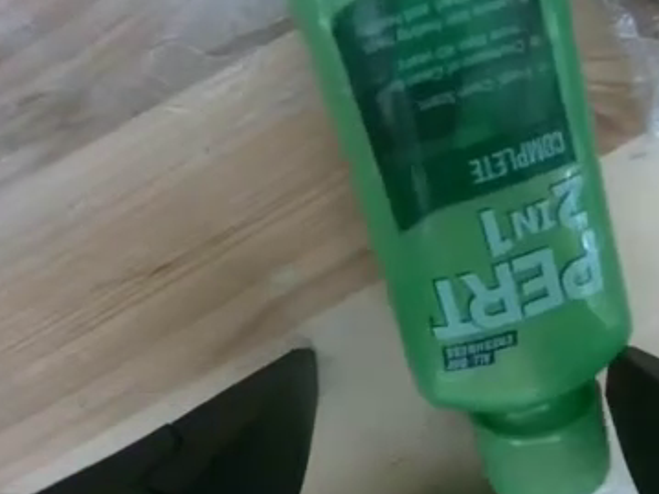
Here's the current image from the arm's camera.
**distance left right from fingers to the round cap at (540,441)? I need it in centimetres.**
Approximately 1.0cm to the right.

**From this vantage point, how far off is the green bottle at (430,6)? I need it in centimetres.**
About 7.2cm.

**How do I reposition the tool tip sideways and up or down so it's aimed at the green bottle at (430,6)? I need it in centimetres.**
The move is 0.8cm to the left and 6.0cm up.

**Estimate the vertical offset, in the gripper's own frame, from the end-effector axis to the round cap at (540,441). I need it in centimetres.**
That's 0.4cm down, gripper frame.

